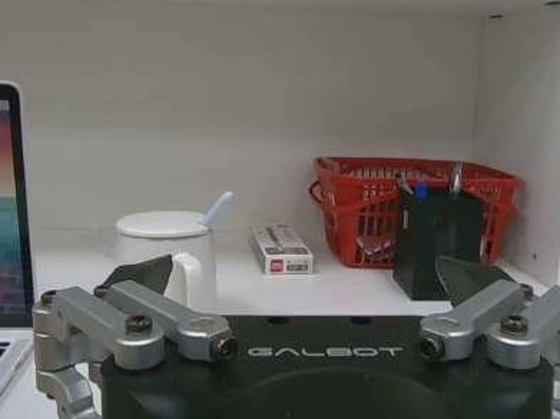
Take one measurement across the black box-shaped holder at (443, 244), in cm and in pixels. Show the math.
Physical size ≈ 8.6 cm
Edges: (397, 241), (480, 248)
Size in pixels = √((480 − 397)² + (248 − 241)²) = 83 px
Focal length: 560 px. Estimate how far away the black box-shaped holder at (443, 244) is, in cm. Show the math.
Distance = focal length × physical size / size in pixels = 560 × 8.6 / 83 = 58.0 cm
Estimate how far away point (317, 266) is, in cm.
68.5
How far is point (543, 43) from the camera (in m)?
0.672
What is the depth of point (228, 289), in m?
0.595
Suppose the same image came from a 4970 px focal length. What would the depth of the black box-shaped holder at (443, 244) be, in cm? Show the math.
Distance = focal length × physical size / size in pixels = 4970 × 8.6 / 83 = 515.0 cm
